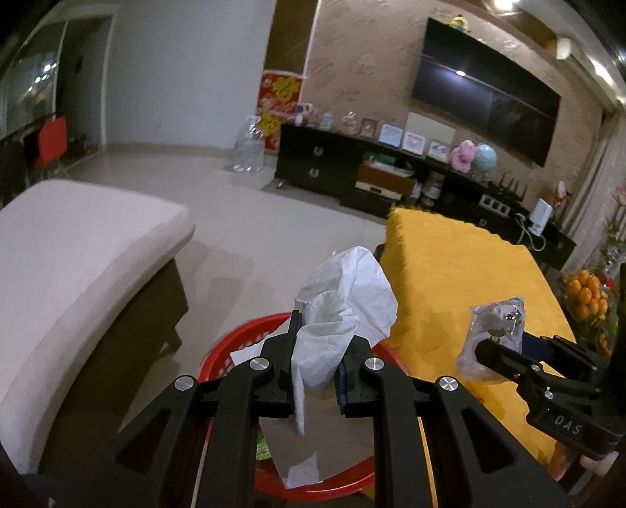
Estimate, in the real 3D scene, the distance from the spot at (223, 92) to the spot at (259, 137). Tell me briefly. Looks like 0.62 m.
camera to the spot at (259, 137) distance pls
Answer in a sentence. It's roughly 1.61 m from the lens.
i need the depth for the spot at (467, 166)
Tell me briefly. Approximately 1.18 m.
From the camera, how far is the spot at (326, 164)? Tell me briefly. 1.36 m.
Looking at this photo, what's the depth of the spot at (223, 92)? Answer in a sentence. I'd say 1.59 m.
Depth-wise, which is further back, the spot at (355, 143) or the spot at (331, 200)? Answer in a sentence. The spot at (331, 200) is farther.
